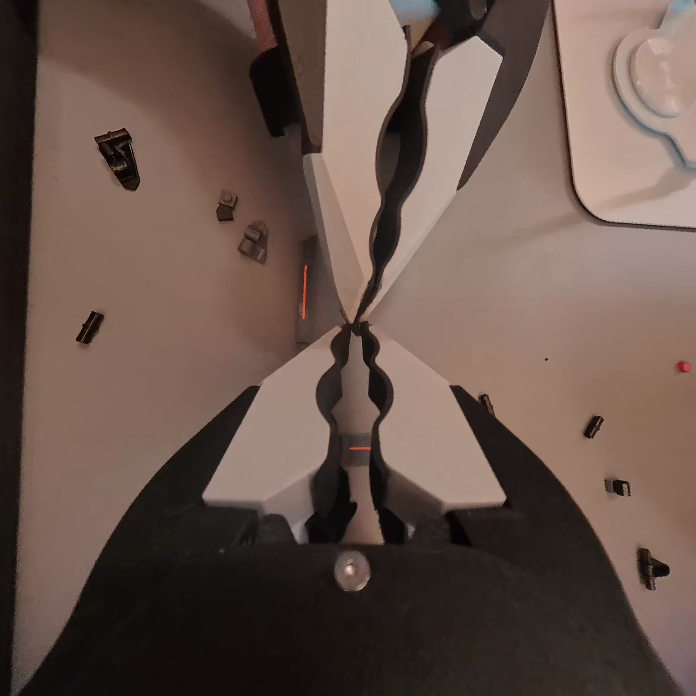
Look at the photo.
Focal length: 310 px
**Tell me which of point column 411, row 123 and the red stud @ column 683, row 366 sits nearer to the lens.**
Point column 411, row 123 is in front.

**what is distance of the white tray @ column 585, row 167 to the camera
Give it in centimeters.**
About 22.2cm.

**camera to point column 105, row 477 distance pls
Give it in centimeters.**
14.9cm.

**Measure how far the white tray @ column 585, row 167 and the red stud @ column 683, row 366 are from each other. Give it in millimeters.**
160mm

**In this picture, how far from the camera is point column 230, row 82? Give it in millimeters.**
It's roughly 186mm from the lens.

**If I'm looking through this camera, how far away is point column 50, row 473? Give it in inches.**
It's 5.7in away.

